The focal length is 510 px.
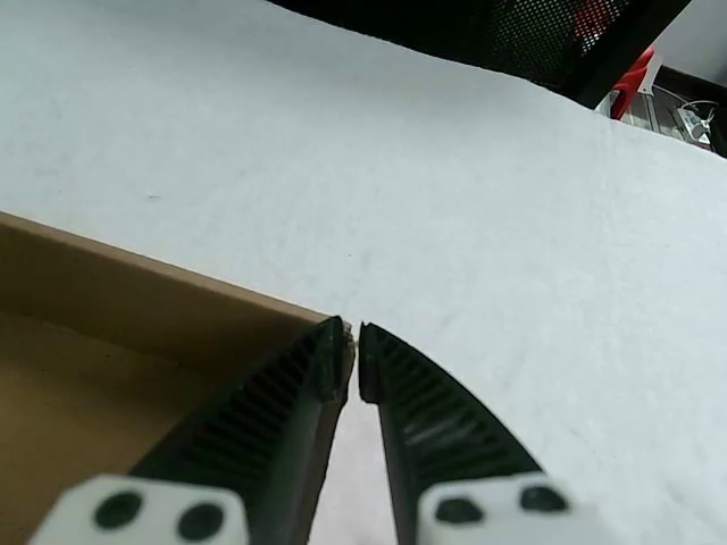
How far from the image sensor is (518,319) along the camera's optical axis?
0.227 metres

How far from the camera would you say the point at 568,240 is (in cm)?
26.6

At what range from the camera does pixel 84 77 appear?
9.90 inches

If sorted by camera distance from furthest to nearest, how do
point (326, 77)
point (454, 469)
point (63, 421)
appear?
1. point (326, 77)
2. point (63, 421)
3. point (454, 469)

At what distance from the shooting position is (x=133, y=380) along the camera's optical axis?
17.4 centimetres

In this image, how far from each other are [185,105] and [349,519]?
0.206m

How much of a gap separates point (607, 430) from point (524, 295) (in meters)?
0.065

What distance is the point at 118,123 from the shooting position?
240 mm

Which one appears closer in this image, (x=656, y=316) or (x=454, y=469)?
(x=454, y=469)

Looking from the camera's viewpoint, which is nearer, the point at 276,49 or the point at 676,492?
the point at 676,492

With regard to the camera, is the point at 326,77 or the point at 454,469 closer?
the point at 454,469

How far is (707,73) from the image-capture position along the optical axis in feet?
5.222

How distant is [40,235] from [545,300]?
0.198 metres

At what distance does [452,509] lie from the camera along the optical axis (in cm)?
7.1

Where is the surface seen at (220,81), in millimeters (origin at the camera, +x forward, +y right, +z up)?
(274, -81, 102)

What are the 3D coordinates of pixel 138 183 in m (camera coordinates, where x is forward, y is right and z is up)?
(0.222, -0.102, 0.039)

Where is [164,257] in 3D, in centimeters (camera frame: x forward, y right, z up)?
(20.3, -8.3, 0.6)

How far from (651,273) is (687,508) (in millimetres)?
117

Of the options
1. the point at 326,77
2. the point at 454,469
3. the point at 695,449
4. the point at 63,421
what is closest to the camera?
the point at 454,469

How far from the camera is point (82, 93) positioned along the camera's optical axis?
9.65 inches

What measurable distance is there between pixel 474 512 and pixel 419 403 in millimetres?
31

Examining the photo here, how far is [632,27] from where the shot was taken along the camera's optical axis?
13.78 inches
